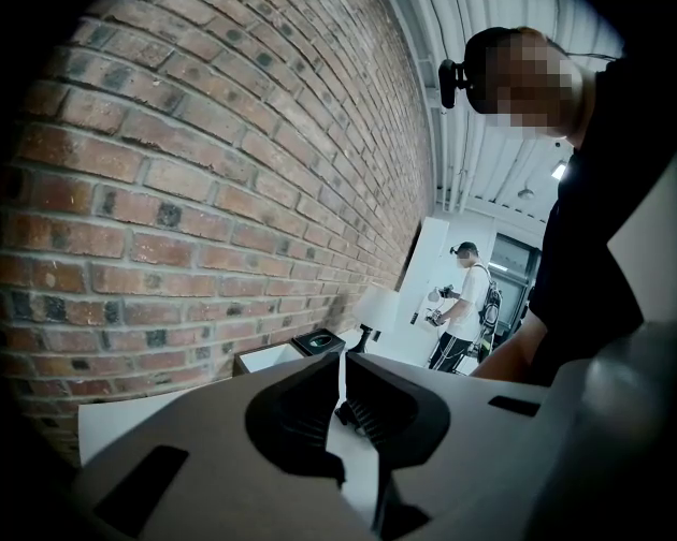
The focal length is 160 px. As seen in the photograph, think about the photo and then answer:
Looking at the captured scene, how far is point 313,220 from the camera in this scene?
1.519 feet

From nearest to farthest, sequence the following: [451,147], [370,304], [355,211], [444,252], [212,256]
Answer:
[212,256] → [355,211] → [370,304] → [451,147] → [444,252]

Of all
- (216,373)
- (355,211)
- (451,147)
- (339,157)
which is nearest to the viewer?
(216,373)

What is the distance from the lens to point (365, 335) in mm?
746

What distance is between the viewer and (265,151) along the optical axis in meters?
0.277

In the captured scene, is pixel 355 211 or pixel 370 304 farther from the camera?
pixel 370 304

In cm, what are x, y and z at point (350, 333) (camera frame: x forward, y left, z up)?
(101.3, -8.0, -41.0)

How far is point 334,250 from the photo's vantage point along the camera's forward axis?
605 millimetres

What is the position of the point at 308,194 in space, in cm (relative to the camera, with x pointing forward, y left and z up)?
(41.4, 8.1, 20.7)

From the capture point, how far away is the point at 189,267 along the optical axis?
24.1 cm

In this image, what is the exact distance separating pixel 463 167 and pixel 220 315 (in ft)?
8.102

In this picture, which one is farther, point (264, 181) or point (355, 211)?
point (355, 211)

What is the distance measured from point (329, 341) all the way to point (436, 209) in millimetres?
2981

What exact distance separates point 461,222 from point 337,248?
2.854 m

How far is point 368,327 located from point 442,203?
8.776ft

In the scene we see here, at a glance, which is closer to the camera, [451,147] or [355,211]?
[355,211]

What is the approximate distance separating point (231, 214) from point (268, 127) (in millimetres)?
198

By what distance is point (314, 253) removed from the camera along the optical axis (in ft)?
1.700

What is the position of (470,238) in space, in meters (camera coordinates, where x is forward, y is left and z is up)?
(2.282, -2.232, 0.539)

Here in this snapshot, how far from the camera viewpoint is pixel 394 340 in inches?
67.50

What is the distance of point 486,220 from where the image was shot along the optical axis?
7.131 ft

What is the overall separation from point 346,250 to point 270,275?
35.4 cm

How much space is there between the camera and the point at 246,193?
28.4 cm
